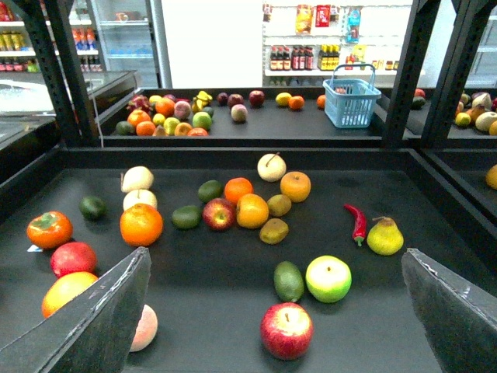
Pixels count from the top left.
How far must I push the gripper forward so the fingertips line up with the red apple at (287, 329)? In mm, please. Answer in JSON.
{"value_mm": 227}

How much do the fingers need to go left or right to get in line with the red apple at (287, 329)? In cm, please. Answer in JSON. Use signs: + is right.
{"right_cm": 5.2}

